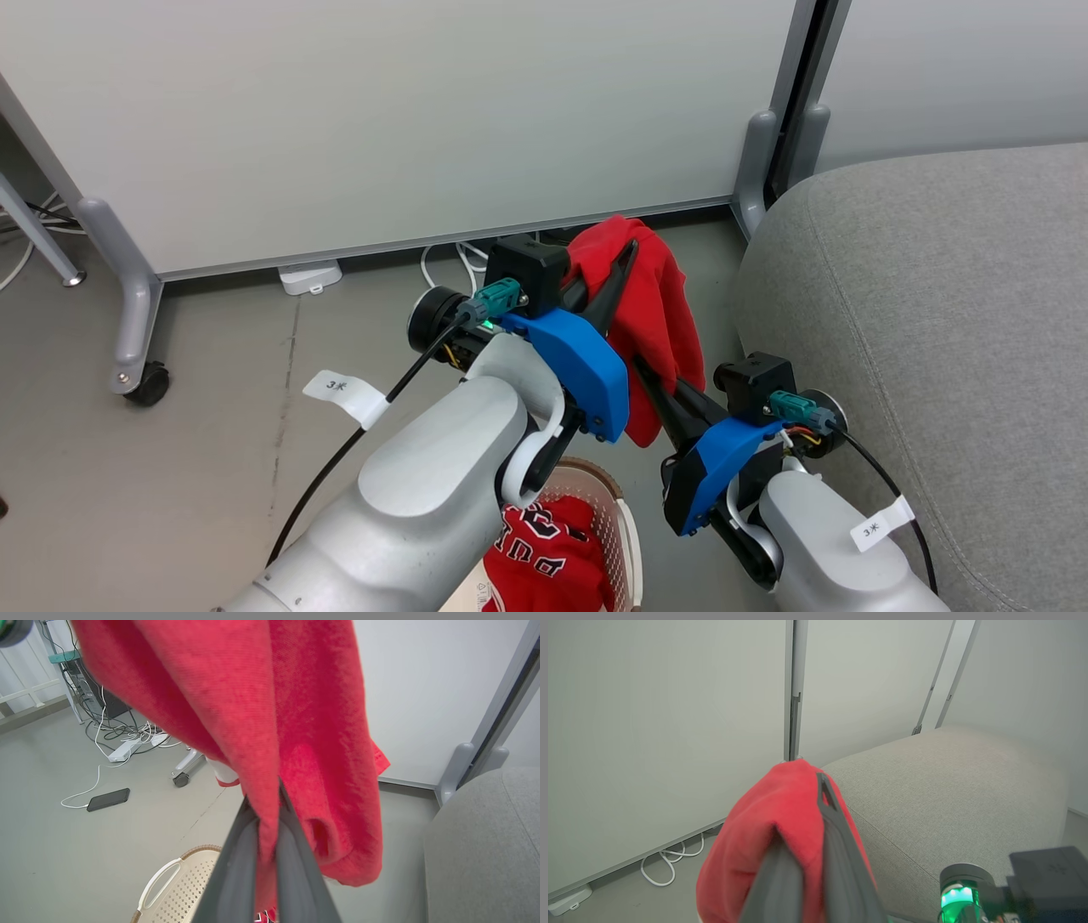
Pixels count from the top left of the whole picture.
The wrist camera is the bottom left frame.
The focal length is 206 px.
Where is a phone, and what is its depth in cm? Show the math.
Pixel: (108, 799)
Endpoints: (88, 805), (129, 794)
Apparent span = √((129 − 88)² + (805 − 794)²) = 42 px
Real span ≈ 17.1 cm
Depth = focal length × real span / apparent span = 206 × 17.1 / 42 = 83.9 cm
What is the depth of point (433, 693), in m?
0.49
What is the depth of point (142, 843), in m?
0.67
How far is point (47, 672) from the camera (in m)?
1.85
